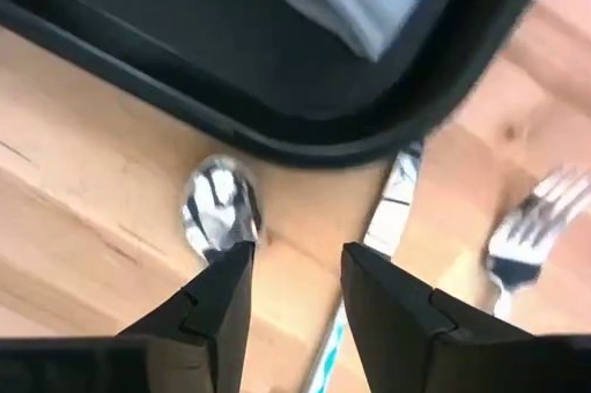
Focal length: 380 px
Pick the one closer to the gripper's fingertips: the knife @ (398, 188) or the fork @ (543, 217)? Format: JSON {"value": "knife"}
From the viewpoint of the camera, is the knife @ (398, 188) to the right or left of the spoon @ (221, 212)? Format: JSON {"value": "right"}
